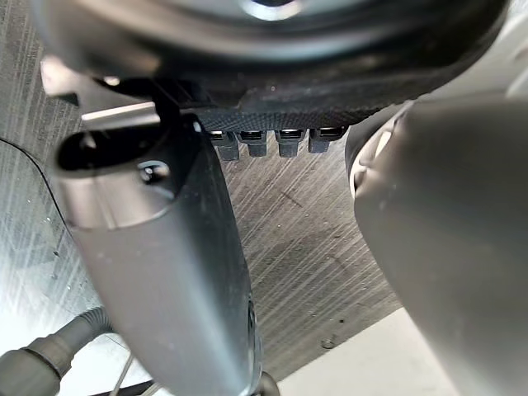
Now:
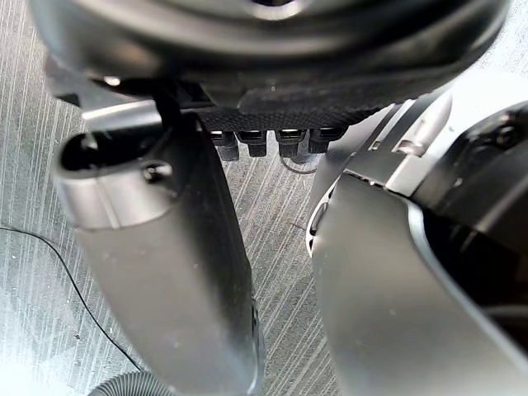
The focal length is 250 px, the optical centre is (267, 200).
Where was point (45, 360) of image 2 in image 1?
[22, 269]
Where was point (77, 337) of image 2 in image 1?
[56, 253]
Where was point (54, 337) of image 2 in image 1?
[31, 249]
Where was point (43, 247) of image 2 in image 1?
[24, 160]
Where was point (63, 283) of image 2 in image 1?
[44, 200]
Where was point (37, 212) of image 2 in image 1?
[20, 123]
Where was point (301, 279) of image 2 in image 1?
[280, 243]
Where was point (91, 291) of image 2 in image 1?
hidden
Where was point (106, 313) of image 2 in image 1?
hidden
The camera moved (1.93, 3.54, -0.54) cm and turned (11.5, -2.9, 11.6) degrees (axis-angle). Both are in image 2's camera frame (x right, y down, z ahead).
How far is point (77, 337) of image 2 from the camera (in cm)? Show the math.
Same point in image 1: (56, 253)
Lens distortion: small
Corrected for the turn = (56, 253) rotated by (-11.5, 2.9, -11.6) degrees = (81, 348)
Disparity in y = 348 − 337 = 11 px
Pixels from centre = 348 − 200 = 148 px
Depth = (focal length × move down − pixels from centre × move ahead) / disparity = (250 × 3.54 − 148 × (-0.54)) / 11 = (885 − (-79.92)) / 11 = 964.92 / 11 = 87.7 cm
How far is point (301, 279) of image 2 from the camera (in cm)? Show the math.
Same point in image 1: (280, 243)
Lens distortion: small
Corrected for the turn = (280, 243) rotated by (-11.5, 2.9, -11.6) degrees = (308, 292)
Disparity in y = 292 − 279 = 13 px
Pixels from centre = 292 − 200 = 92 px
Depth = (focal length × move down − pixels from centre × move ahead) / disparity = (250 × 3.54 − 92 × (-0.54)) / 13 = (885 − (-49.68)) / 13 = 934.68 / 13 = 71.9 cm
